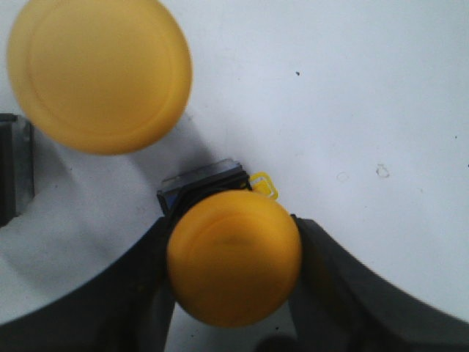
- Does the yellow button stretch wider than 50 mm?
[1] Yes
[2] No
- 2
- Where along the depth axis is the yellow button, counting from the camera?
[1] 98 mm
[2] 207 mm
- 1
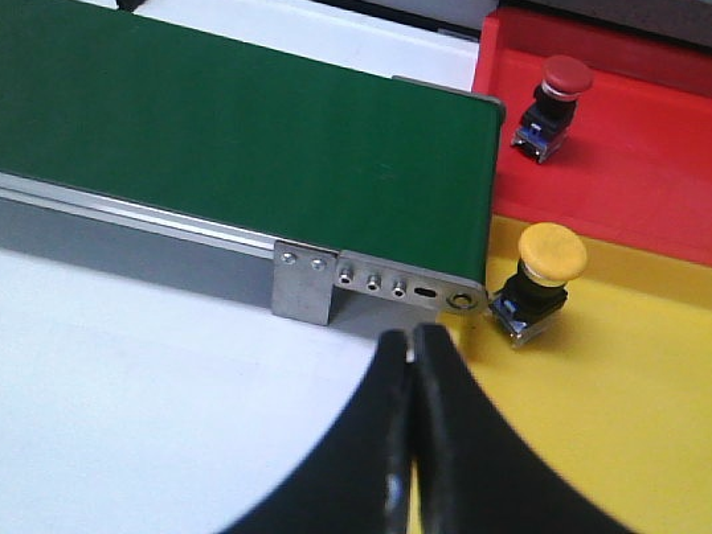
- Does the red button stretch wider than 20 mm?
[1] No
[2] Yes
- 2
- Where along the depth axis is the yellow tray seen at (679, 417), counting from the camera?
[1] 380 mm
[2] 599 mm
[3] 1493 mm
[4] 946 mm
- 1
